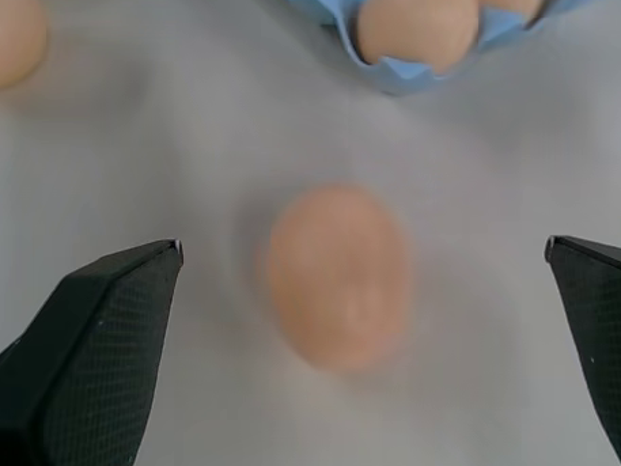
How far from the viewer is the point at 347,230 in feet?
0.416

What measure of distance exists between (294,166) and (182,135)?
0.124 feet

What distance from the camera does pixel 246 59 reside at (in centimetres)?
19.2

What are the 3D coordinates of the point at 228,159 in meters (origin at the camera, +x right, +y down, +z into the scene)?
(-0.026, -0.024, 0.173)

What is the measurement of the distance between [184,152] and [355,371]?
8.6 centimetres

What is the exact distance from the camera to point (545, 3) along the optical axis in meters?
0.194

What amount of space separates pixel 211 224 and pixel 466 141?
9.2cm

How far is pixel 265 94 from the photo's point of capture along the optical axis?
186 millimetres

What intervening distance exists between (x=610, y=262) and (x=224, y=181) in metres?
0.117

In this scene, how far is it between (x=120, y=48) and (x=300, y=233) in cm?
10.9

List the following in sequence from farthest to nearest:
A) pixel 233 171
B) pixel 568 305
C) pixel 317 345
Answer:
pixel 233 171 → pixel 317 345 → pixel 568 305

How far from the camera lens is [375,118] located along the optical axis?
18.5 cm

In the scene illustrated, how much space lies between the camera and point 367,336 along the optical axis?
12.6 centimetres

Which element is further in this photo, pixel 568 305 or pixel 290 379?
pixel 290 379

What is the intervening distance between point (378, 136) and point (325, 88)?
27mm

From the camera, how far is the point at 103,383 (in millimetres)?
70

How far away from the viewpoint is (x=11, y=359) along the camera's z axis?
0.210 feet

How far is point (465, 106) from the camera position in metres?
0.190

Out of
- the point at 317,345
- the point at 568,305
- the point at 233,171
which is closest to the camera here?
the point at 568,305

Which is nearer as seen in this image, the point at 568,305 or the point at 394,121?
the point at 568,305

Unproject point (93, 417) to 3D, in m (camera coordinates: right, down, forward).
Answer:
(-0.026, 0.023, 0.067)

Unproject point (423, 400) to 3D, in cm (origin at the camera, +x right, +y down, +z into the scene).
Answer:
(3.0, 4.4, 14.0)
